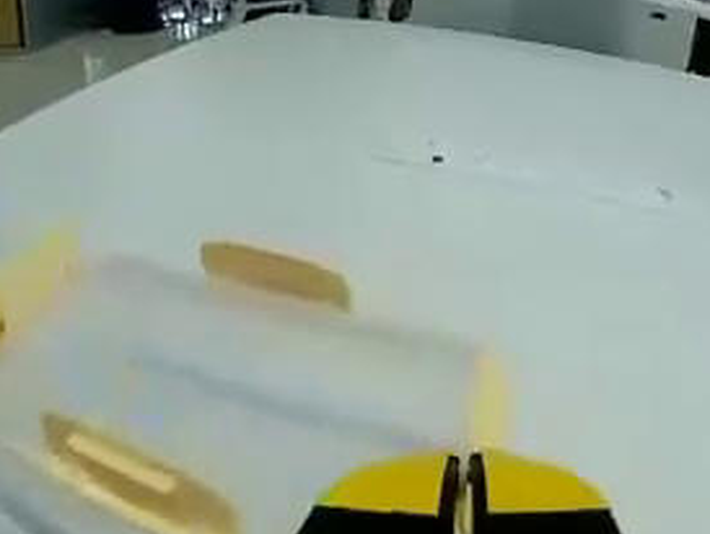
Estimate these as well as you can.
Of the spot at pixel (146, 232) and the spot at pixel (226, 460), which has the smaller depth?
Should be the spot at pixel (226, 460).
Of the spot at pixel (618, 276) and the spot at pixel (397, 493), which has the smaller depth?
Should be the spot at pixel (397, 493).
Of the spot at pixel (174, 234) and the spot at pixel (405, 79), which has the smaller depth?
Should be the spot at pixel (174, 234).
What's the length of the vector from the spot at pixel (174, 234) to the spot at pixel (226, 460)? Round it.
approx 20 centimeters
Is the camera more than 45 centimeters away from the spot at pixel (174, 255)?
No.
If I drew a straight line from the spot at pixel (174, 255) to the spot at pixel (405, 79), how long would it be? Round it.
I get 45 centimeters.
